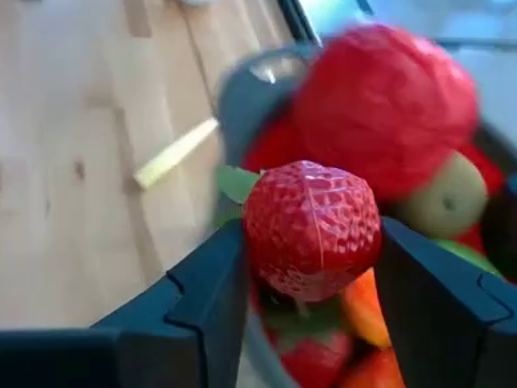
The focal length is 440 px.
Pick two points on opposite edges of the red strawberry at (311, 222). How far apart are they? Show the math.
Physical size ~ 3.2 cm
Endpoints: (302, 162), (324, 297)
Size in pixels = sqrt((324 - 302)**2 + (297 - 162)**2) = 137 px
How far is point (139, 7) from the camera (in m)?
0.514
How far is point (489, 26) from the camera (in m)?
2.537
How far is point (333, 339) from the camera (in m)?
0.188
